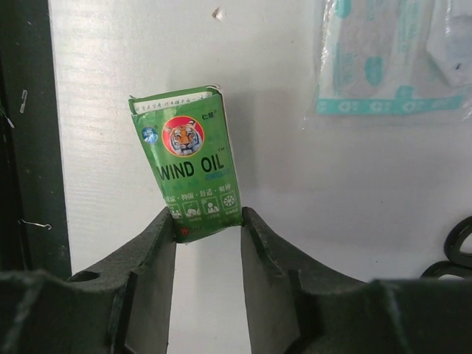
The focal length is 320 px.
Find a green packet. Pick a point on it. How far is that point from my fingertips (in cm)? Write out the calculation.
Where the fingertips would meet: pixel (209, 213), depth ≈ 14.9 cm
Green packet: pixel (178, 118), depth ≈ 11.0 cm
Ahead = object depth - fingertip depth = 11.0 - 14.9 = -3.9 cm
Right of the fingertips ≈ -1.0 cm
Down from the fingertips ≈ -3.8 cm
Total distance = √(ahead² + right² + down²) = √((-3.9)² + (-1.0)² + (-3.8)²) = 5.5 cm
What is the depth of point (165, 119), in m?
0.111
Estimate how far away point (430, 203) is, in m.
0.163
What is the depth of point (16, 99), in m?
0.151
